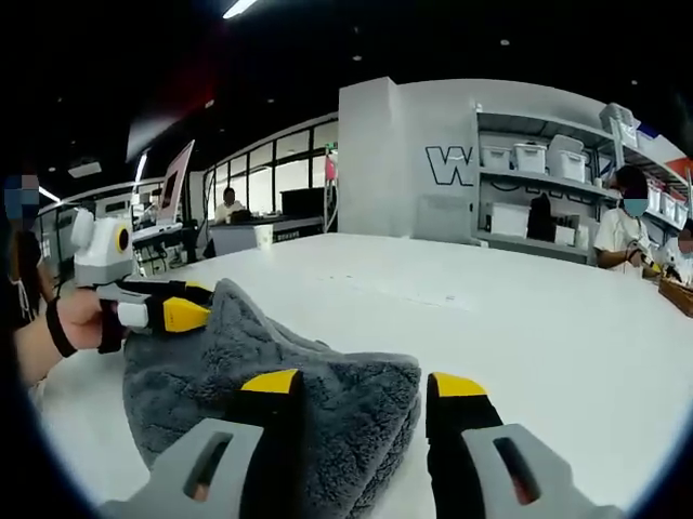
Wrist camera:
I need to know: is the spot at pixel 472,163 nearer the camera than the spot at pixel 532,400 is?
No
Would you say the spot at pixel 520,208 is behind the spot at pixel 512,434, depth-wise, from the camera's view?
Yes
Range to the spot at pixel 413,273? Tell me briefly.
It's 19.5 in away.
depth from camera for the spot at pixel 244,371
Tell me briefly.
About 4.6 in.
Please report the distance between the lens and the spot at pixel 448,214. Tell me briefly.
I'd estimate 67.5 in.
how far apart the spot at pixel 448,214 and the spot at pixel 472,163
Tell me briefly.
Close to 37.4 in.
